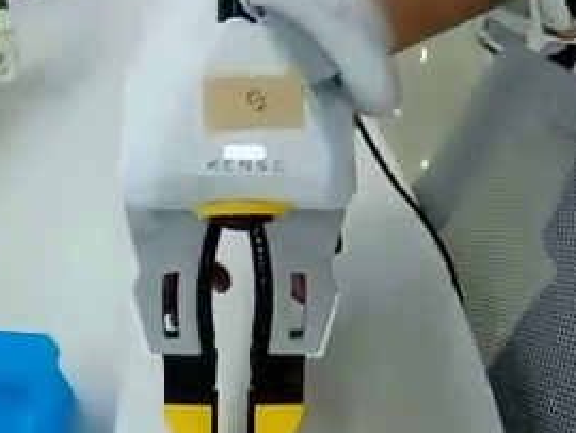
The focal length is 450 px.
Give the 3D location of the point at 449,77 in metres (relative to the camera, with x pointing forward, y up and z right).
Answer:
(2.713, 0.900, 1.062)

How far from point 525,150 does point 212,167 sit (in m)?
0.28

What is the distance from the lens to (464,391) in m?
0.25

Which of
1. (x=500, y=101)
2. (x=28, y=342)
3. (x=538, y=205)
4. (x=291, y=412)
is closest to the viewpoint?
(x=291, y=412)

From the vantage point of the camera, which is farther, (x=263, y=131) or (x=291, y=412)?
(x=291, y=412)

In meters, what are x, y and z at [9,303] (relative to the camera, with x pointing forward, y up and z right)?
(0.284, -0.063, -0.205)

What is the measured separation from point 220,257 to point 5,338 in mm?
167

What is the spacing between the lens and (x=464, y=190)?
0.36 metres

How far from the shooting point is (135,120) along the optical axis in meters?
0.11

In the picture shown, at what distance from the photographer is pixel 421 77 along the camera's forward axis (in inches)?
105.14

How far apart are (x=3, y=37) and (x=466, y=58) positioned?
10.383 feet

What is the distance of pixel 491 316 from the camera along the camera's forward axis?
30.6 centimetres

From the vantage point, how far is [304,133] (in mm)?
111

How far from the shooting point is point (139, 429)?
22.3cm

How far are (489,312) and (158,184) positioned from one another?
0.928 ft

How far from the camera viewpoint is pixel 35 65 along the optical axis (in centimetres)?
67.4

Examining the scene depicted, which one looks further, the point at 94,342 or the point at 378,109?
the point at 94,342

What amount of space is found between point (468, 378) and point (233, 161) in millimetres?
226

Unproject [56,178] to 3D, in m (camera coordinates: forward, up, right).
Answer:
(0.407, 0.041, -0.229)

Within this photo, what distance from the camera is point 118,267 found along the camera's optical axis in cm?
31.8

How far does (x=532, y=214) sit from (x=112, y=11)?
1.00m

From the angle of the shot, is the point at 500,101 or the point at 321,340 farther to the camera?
the point at 500,101

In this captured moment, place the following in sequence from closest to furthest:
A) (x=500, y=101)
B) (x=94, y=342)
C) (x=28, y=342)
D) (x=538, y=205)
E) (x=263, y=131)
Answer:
(x=263, y=131) < (x=28, y=342) < (x=94, y=342) < (x=538, y=205) < (x=500, y=101)
